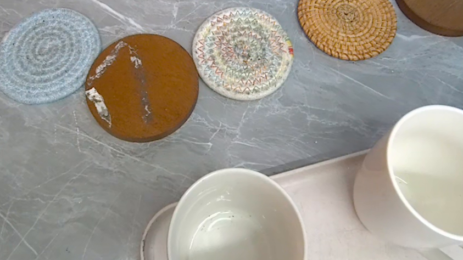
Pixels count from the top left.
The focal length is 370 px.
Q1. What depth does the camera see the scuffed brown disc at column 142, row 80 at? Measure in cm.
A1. Its depth is about 36.3 cm.

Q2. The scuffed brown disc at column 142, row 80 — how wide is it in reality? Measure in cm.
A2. About 10.9 cm, judging by the image.

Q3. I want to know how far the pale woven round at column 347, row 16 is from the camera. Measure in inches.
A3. Somewhere near 16.0 in.

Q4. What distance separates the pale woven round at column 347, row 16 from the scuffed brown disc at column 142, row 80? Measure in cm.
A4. It comes to 23.2 cm.

